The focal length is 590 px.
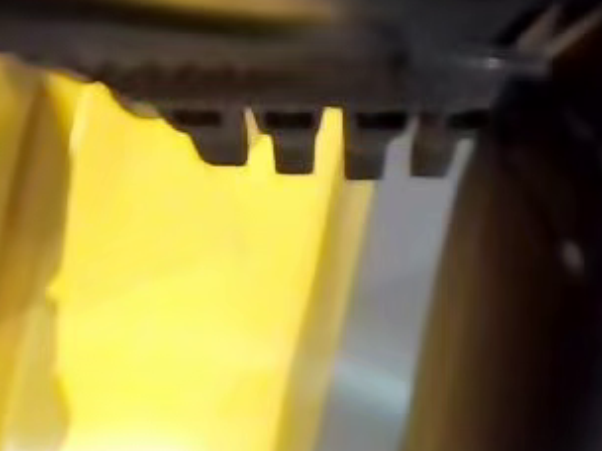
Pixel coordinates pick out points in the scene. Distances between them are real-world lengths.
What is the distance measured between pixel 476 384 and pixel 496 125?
2.9cm

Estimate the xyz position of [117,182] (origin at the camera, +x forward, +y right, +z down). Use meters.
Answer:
(0.147, -0.043, -0.010)

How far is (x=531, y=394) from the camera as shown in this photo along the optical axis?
57 mm

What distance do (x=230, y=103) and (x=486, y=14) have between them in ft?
0.119

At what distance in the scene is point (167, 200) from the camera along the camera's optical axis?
0.574 feet

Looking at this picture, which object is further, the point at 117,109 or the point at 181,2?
the point at 117,109

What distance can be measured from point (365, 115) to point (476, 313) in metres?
0.041

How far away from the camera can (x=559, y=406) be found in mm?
55

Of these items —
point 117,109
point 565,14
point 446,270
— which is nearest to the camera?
point 565,14

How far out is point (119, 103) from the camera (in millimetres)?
139

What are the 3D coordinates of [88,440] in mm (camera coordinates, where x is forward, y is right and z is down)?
(161, -55, 56)

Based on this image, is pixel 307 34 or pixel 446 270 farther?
pixel 446 270

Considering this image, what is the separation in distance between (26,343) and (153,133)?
0.202 ft

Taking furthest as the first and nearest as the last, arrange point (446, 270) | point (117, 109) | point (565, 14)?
1. point (117, 109)
2. point (446, 270)
3. point (565, 14)

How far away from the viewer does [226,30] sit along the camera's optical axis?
0.051 meters

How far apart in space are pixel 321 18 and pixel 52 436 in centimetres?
13.0

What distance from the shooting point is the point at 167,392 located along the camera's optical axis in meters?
0.204

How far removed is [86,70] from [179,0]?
0.055 feet

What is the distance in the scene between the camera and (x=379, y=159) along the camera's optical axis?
0.118 metres

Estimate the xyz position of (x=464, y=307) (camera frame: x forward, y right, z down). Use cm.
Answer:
(6.7, 1.9, 0.9)

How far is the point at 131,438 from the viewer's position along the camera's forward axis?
18.5cm

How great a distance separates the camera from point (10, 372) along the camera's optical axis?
0.121 m
